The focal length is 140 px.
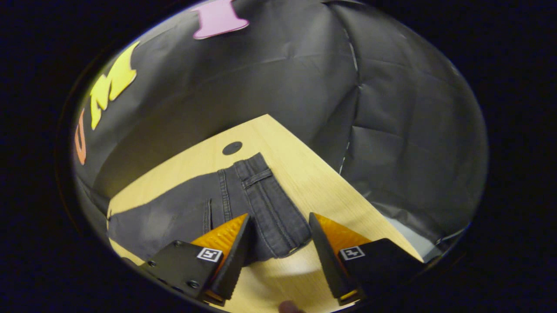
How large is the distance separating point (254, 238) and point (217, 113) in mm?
390

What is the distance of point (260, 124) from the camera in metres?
0.356

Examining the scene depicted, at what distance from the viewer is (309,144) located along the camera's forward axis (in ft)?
1.690

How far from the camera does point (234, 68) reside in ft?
0.951

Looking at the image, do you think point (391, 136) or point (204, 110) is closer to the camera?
point (204, 110)

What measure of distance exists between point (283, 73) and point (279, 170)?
13.49 inches

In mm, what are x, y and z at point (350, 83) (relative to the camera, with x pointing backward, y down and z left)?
(-386, -316, -257)

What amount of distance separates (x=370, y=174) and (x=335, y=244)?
28.79 inches

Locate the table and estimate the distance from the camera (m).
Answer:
(300,169), 0.187 m

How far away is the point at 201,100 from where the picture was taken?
1.047 ft

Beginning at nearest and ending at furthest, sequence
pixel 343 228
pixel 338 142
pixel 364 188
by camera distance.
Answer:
pixel 343 228 < pixel 338 142 < pixel 364 188

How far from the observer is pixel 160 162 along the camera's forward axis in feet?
1.243

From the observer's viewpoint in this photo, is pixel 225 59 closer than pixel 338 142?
Yes

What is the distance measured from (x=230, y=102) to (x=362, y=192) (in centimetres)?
89.5

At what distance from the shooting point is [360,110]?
473mm

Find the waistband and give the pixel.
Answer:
(287, 243)

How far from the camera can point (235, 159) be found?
0.266 meters

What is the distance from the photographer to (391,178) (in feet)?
1.839

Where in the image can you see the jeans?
(260,195)

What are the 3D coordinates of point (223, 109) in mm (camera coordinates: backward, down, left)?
(-371, -172, 165)
